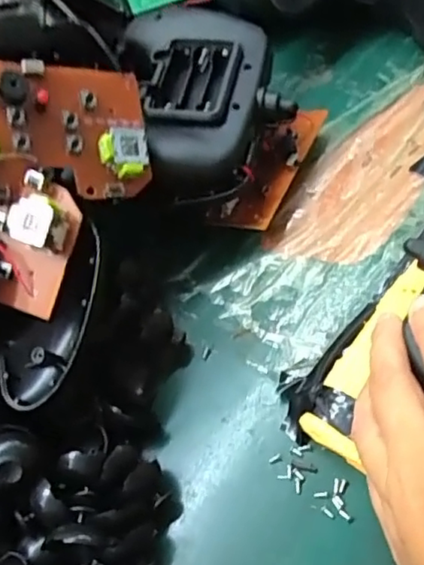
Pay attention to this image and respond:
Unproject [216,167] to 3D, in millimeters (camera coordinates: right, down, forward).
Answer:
(5, -56, 331)

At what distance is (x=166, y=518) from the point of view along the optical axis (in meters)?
0.270

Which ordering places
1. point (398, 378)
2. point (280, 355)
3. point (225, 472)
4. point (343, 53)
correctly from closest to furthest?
point (398, 378), point (225, 472), point (280, 355), point (343, 53)

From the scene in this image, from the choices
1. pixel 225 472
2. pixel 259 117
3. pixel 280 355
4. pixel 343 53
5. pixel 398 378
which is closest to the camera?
pixel 398 378

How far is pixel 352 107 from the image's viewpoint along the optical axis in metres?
0.399

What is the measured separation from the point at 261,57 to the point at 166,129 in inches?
2.88

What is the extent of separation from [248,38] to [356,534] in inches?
10.97

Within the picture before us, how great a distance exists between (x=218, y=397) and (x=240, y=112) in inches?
5.98

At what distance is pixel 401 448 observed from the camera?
7.61 inches

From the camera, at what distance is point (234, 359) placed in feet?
1.018

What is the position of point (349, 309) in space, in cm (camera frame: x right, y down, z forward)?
(7.3, 1.4, 31.1)

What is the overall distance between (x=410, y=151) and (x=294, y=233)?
8.8 cm

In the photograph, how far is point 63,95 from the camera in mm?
311

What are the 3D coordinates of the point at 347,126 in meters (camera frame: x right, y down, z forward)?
(0.086, -0.094, 0.391)

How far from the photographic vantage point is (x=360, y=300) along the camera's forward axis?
12.28 inches

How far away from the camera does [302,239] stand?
0.347 meters

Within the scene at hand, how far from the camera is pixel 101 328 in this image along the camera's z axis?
0.315 m

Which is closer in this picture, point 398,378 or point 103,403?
point 398,378

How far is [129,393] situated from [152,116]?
145 mm

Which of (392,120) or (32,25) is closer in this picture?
(32,25)

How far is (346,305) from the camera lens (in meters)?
0.312

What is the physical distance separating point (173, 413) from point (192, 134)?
0.476 ft

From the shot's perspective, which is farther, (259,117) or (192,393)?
(259,117)
